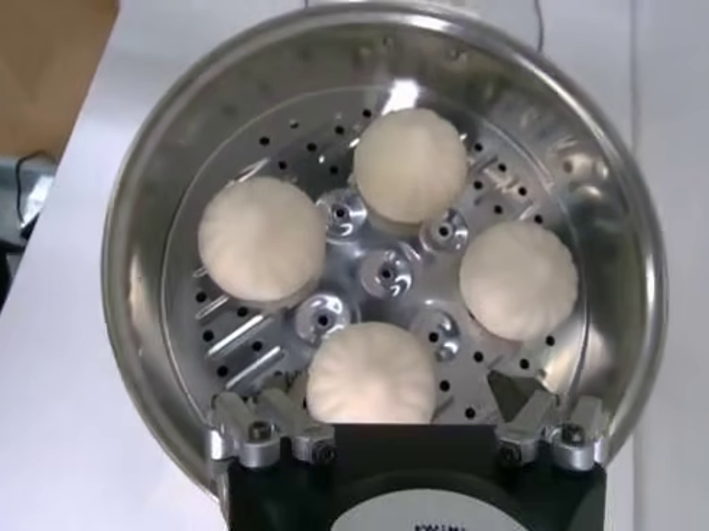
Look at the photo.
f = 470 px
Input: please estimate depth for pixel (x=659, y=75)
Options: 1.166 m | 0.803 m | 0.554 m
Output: 0.554 m
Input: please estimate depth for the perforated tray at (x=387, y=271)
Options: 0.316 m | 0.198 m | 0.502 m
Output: 0.316 m
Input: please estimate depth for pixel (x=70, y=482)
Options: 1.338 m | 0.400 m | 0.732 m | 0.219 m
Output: 0.400 m
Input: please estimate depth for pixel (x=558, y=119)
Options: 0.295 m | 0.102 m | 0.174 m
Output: 0.295 m
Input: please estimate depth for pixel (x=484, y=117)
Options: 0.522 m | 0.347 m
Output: 0.347 m
